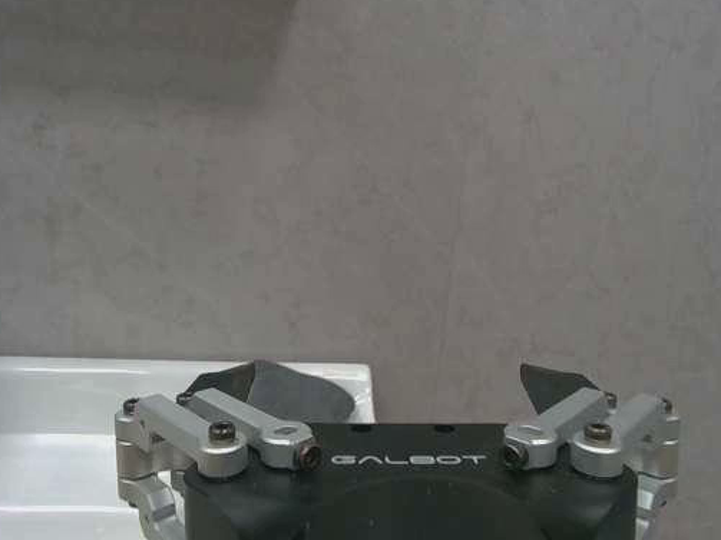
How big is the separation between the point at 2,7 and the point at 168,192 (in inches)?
7.45

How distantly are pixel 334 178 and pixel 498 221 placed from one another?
15.9cm

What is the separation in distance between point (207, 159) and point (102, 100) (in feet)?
0.315

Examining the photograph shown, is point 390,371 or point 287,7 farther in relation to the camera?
point 390,371

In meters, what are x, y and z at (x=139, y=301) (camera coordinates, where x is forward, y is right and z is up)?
(0.510, -0.202, -0.029)

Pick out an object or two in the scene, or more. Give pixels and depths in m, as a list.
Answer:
- towel (267, 391): 0.460 m
- washbasin (40, 428): 0.496 m

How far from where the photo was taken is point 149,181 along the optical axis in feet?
1.568

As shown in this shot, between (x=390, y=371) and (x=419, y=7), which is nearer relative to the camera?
(x=419, y=7)

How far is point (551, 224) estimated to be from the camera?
52.7 centimetres

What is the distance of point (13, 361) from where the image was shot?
491mm

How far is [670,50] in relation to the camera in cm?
48.5

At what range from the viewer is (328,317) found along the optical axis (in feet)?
1.756

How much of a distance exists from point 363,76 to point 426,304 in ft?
0.721

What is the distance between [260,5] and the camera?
0.442 m

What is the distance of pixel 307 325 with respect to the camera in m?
0.536

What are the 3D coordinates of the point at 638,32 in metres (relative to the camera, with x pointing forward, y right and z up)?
(0.477, 0.245, 0.210)

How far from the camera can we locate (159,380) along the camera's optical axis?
510 mm
